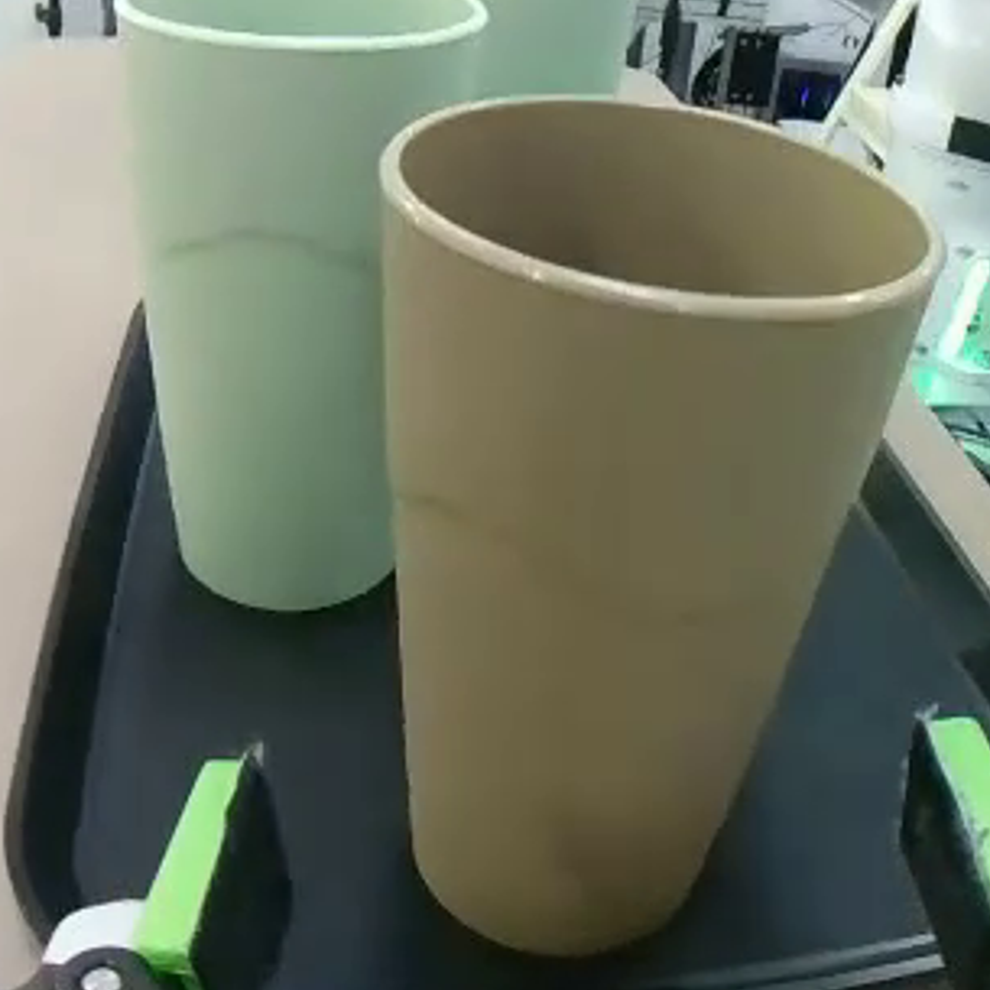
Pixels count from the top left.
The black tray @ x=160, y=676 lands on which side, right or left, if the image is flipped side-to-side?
right
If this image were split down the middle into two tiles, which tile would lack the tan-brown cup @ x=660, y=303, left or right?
left
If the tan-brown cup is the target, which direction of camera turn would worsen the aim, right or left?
left
